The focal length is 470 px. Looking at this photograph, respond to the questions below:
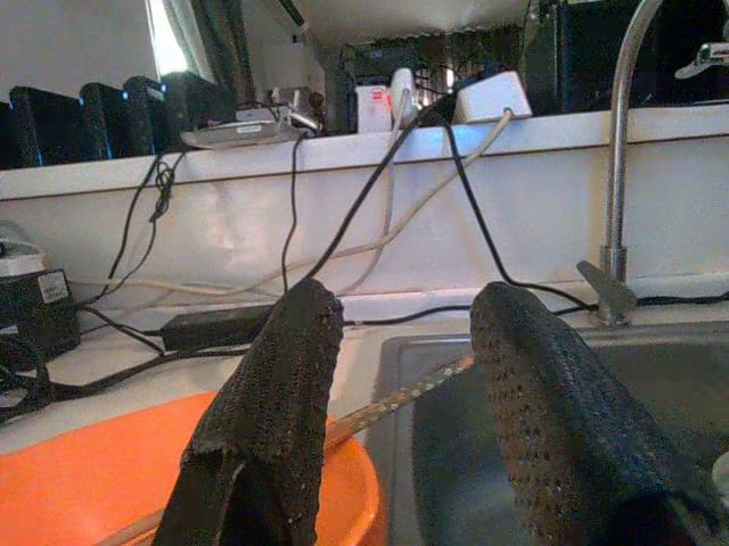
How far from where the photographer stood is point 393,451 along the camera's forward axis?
336mm

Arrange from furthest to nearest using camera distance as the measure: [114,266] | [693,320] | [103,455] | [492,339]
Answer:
[114,266] → [693,320] → [103,455] → [492,339]

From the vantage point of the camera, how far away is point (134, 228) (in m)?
0.611

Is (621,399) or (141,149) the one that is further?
(141,149)

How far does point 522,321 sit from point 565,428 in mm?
24

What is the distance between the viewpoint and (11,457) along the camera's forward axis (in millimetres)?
243

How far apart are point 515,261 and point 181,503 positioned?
22.02 inches

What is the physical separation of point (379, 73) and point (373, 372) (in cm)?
37.6

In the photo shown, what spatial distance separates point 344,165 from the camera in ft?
1.815

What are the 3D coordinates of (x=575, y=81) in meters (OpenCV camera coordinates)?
(0.276, -0.262, 0.606)

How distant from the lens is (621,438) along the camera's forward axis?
0.058m

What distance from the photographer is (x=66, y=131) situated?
663mm

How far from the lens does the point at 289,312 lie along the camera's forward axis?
86mm

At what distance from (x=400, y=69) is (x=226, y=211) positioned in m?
0.280

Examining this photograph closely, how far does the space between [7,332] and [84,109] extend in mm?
320

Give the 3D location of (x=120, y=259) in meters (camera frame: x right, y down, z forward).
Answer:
(-0.339, -0.024, 0.623)

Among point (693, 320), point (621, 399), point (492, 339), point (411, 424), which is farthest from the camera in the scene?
point (693, 320)

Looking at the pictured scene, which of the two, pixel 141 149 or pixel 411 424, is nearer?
pixel 411 424

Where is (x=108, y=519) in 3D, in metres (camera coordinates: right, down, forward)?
(-0.134, 0.125, 0.236)

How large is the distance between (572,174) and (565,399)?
54.5 centimetres

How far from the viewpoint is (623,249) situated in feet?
1.667

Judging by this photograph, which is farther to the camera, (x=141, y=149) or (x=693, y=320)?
(x=141, y=149)

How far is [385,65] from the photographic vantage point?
57.7cm
